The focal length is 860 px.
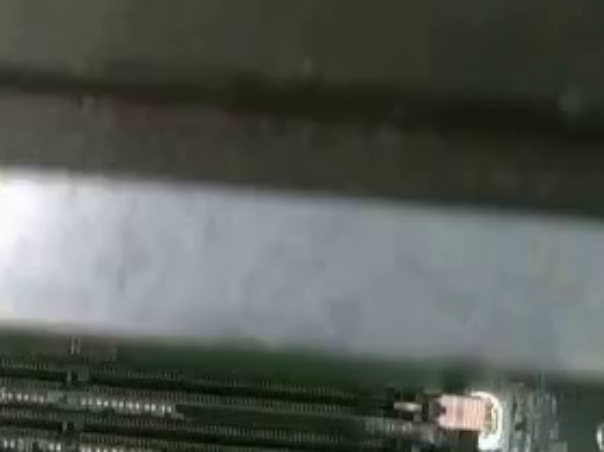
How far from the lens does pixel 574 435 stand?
0.633 ft

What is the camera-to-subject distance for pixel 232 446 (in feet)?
0.587

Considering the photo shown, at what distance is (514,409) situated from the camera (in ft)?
0.621

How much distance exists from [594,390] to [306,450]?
6.5 cm

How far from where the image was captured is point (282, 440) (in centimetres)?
18.1

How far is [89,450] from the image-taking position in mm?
173

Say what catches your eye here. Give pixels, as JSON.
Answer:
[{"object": "case wall", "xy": [141, 42]}]

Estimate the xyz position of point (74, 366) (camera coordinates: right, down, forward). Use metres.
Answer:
(-0.047, 0.029, 0.171)

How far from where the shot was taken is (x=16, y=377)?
6.80 inches

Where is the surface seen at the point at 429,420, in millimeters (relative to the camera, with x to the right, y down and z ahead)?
(27, 42, 185)

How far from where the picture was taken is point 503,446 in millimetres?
189

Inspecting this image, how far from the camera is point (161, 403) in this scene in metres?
0.178
